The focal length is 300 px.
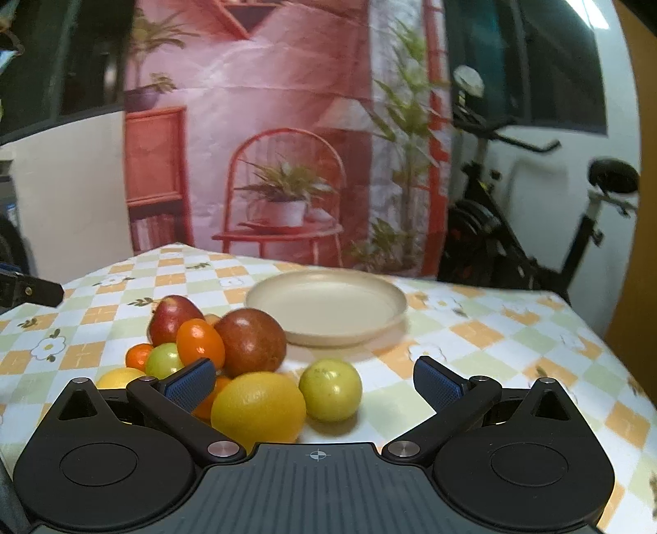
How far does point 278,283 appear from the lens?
431 mm

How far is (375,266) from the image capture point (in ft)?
4.005

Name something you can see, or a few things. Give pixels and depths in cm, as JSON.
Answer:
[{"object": "darker red fruit", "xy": [251, 343], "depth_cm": 23.2}, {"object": "yellow-green fruit", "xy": [331, 388], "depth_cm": 20.1}, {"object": "green fruit", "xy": [163, 362], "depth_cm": 21.0}, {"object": "beige plate", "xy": [329, 306], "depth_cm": 39.3}, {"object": "big yellow citrus", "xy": [259, 405], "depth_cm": 16.5}, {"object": "red apple", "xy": [173, 318], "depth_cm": 25.4}]

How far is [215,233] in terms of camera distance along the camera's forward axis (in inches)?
37.72

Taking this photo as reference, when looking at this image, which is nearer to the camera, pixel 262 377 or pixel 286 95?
pixel 262 377

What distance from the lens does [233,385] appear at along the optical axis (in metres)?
0.179

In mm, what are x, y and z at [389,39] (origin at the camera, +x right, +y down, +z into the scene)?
(296, -974, 884)

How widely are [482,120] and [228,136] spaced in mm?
1136

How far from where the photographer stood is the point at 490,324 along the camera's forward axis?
13.67 inches

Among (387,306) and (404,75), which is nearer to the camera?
(387,306)

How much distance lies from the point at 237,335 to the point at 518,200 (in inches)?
59.69

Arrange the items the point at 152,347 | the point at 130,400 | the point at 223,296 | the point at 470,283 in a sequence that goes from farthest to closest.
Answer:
the point at 470,283, the point at 223,296, the point at 152,347, the point at 130,400

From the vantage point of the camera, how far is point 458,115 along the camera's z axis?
107.3cm

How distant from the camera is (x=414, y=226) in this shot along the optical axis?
3.982 feet

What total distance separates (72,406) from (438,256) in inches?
55.57

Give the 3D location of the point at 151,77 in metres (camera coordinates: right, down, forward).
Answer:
(-0.508, -0.654, 0.690)

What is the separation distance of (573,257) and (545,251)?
38.1cm

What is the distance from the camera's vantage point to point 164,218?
87.6cm
